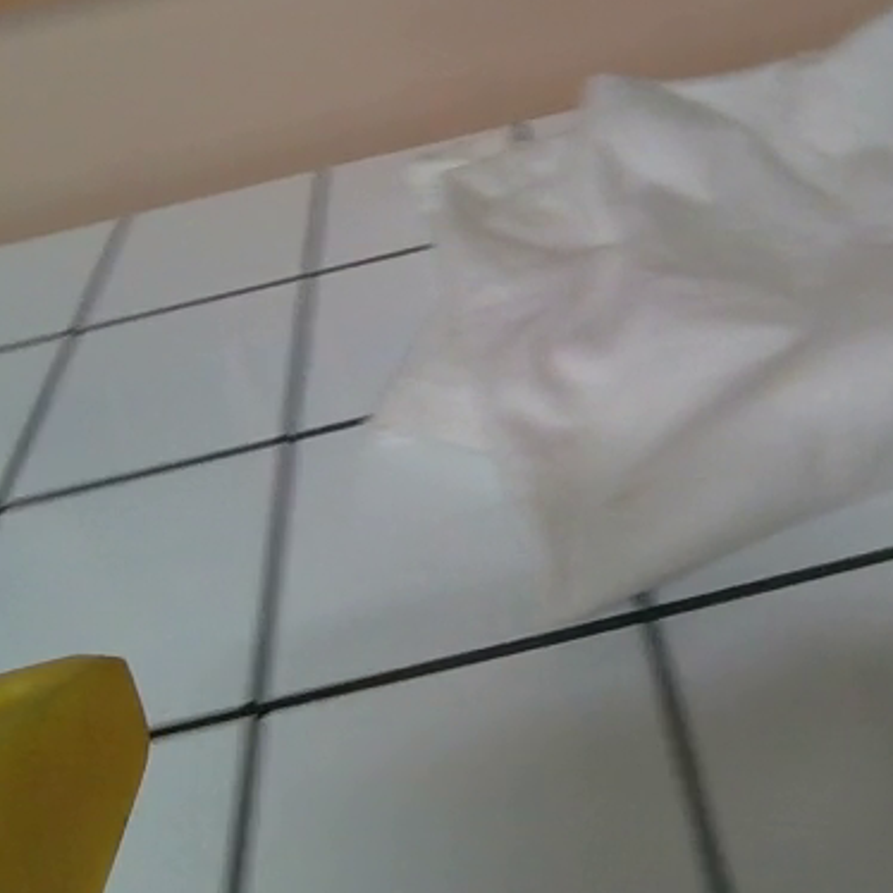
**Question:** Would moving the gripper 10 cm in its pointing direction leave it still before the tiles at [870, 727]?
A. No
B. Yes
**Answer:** A

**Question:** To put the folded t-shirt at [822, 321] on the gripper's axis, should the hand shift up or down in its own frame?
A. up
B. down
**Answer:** B

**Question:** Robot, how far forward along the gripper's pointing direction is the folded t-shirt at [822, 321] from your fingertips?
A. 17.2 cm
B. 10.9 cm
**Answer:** A

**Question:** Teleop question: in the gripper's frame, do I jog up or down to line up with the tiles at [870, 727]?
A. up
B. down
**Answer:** B

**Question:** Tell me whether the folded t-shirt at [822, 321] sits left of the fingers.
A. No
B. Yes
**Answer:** A

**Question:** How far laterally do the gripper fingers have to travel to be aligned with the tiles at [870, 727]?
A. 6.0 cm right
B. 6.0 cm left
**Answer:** A

